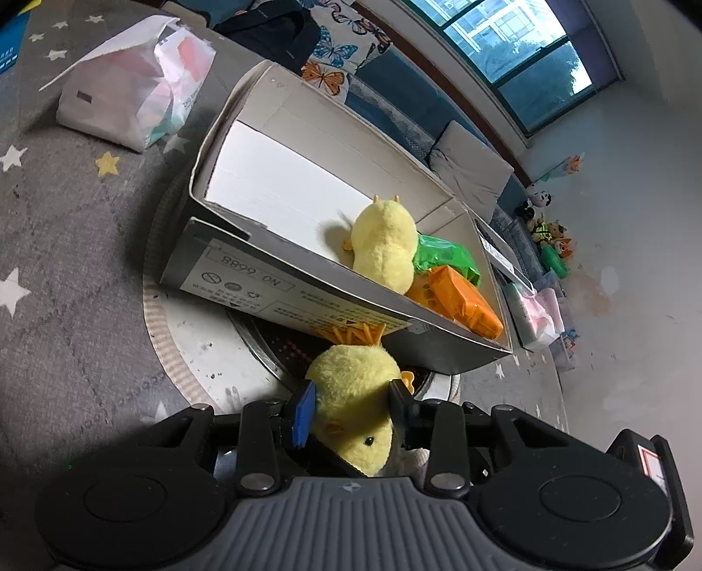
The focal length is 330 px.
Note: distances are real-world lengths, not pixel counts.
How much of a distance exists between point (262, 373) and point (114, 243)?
11.3 centimetres

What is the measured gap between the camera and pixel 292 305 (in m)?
0.16

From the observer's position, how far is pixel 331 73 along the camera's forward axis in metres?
1.15

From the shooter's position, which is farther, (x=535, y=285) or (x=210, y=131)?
(x=535, y=285)

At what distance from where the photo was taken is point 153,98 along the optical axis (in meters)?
0.14

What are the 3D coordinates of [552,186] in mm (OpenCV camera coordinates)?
(1635, -1012, 2167)

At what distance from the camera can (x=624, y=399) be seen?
1404 mm

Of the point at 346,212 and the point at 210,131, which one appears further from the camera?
the point at 346,212

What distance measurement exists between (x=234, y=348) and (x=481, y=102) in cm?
277.3

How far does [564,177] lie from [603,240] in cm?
66.9

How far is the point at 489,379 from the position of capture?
362mm

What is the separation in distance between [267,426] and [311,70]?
1.45 metres

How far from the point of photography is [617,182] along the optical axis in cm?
170.8

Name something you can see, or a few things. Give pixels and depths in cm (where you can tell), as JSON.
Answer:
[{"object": "round low stand", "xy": [193, 334], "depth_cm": 15.6}, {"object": "grey cardboard box", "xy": [307, 303], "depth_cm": 16.1}, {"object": "orange packet", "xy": [461, 303], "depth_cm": 20.8}, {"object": "grey star rug", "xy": [53, 246]}, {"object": "yellow plush chick", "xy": [351, 395], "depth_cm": 14.5}, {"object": "green packet", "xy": [448, 257], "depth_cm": 25.9}]

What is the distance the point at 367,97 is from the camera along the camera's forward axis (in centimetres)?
149.3

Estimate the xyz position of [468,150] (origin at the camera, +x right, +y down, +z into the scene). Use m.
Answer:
(0.697, -0.961, 1.716)

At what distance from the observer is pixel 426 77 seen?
1.49 m

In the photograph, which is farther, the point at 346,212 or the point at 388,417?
the point at 346,212
